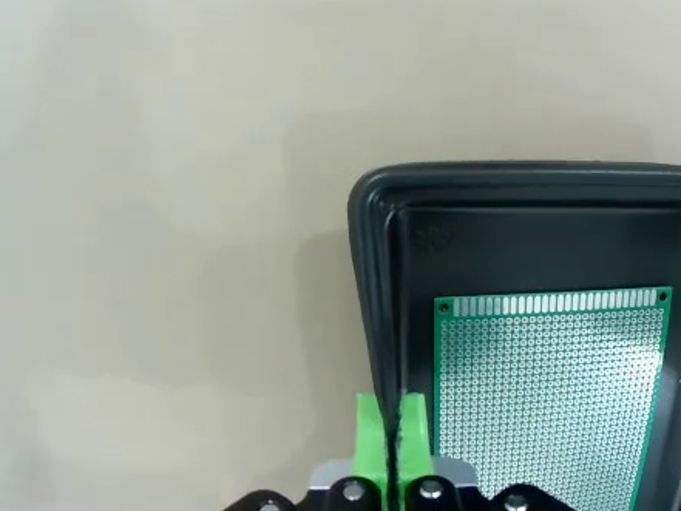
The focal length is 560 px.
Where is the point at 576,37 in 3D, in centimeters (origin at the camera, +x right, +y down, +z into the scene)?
(6.9, -6.5, 14.6)

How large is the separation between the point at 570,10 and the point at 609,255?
7.7 centimetres

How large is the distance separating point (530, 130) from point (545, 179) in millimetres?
35

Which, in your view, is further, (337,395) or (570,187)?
(337,395)

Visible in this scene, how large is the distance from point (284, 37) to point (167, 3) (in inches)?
1.49

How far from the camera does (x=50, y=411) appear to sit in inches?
7.16

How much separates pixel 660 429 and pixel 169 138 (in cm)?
19.5

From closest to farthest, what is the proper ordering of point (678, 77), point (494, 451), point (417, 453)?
1. point (417, 453)
2. point (678, 77)
3. point (494, 451)

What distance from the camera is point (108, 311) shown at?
172mm

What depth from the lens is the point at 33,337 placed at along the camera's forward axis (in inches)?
6.90

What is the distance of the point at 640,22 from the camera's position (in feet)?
0.472

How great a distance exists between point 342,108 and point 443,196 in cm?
4.4

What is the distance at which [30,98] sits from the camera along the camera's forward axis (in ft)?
0.512

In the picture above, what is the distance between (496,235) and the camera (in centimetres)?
15.9

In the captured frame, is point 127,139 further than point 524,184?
Yes

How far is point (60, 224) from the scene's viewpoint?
165 mm

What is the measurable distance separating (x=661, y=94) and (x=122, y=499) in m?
0.238

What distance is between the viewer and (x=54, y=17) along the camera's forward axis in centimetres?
15.0

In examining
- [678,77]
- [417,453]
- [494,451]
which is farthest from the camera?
[494,451]

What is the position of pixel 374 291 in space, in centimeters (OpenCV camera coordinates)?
(0.8, 0.8, 12.6)

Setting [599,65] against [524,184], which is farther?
[599,65]

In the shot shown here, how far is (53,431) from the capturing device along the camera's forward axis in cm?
18.4

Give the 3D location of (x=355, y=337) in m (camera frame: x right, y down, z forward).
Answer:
(0.005, 0.025, 0.171)
